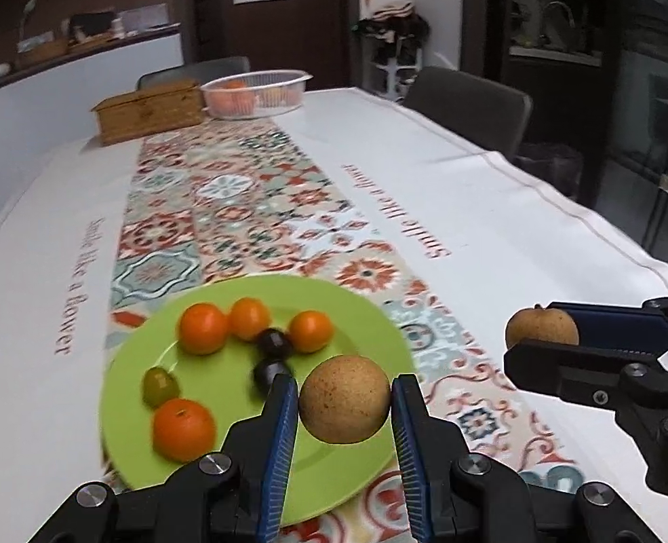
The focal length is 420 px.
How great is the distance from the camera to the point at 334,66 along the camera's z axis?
228.1cm

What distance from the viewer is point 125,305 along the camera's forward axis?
368 mm

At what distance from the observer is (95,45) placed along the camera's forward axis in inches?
57.65

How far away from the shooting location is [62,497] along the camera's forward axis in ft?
0.669

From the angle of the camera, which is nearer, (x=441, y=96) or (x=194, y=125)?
(x=441, y=96)

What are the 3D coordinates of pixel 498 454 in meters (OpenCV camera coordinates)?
(0.103, 0.115, 0.230)

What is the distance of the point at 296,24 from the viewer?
207.8 cm

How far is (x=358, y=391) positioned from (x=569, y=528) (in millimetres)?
69

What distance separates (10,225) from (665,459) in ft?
2.636

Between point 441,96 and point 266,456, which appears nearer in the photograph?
point 266,456

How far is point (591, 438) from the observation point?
0.750ft

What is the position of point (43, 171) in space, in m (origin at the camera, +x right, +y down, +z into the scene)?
(-0.664, -0.231, 0.767)

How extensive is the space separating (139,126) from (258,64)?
153.8cm

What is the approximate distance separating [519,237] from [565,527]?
424 millimetres

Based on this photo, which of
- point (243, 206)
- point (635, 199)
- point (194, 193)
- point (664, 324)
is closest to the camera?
point (664, 324)

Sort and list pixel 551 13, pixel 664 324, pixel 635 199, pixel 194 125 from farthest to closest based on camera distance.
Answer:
pixel 551 13 > pixel 635 199 > pixel 194 125 > pixel 664 324

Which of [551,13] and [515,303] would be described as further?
[551,13]

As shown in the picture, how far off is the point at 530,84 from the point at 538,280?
2046mm

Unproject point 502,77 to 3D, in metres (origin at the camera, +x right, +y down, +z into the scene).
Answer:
(0.808, -0.943, 1.750)

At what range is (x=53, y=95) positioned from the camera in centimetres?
142.8

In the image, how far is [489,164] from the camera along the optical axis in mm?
622

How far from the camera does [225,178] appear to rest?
0.601m

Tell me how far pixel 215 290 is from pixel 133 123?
2.343 feet
